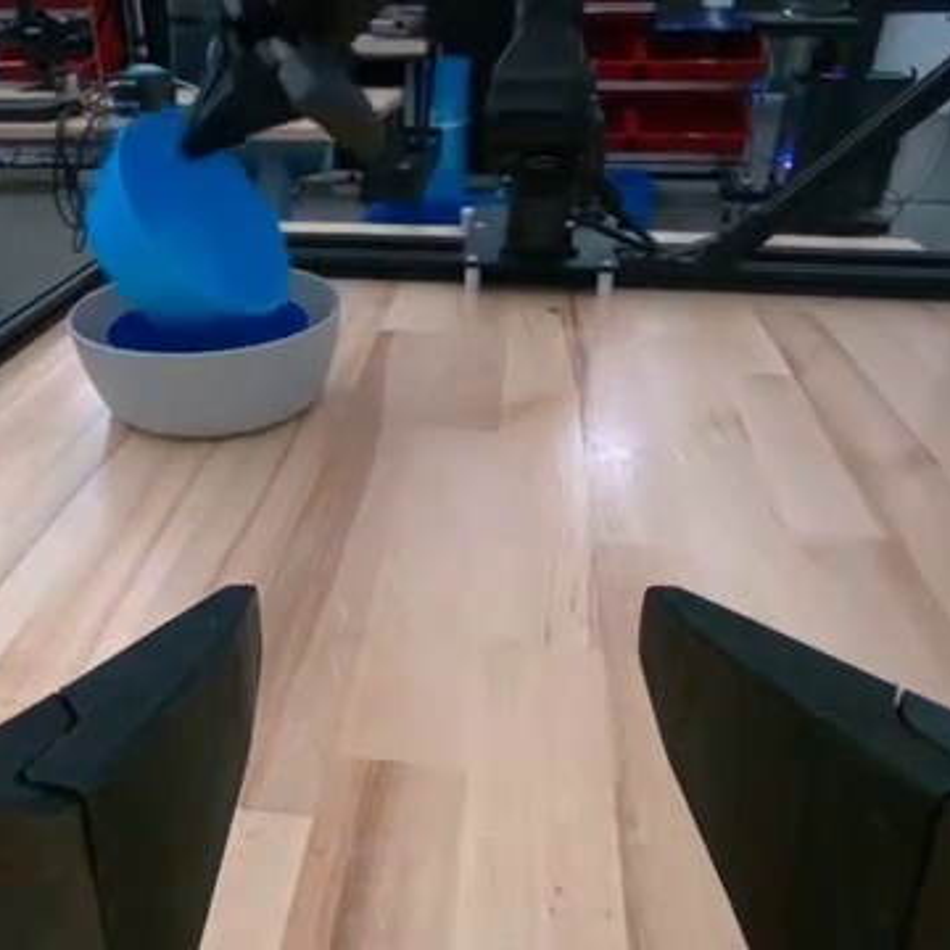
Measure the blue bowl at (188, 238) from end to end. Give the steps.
True span ≈ 11.2 cm
Edges: (118, 134), (238, 314)
Span in pixels = √((238 - 118)² + (314 - 134)²) = 216 px
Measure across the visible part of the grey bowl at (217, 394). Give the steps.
True span ≈ 14.3 cm
Edges: (85, 367), (333, 349)
Span in pixels = √((333 - 85)² + (367 - 349)²) = 249 px
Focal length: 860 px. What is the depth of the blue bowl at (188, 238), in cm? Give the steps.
Depth = focal length · true span / span in pixels = 860 · 11.2 / 216 = 44.6 cm
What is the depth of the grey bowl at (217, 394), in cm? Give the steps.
Depth = focal length · true span / span in pixels = 860 · 14.3 / 249 = 49.4 cm
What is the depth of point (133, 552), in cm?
40.0
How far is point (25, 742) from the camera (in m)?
0.067
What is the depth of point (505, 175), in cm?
69.0
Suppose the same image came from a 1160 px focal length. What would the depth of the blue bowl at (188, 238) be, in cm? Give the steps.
Depth = focal length · true span / span in pixels = 1160 · 11.2 / 216 = 60.1 cm
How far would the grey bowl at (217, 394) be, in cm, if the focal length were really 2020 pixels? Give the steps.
Depth = focal length · true span / span in pixels = 2020 · 14.3 / 249 = 116.0 cm
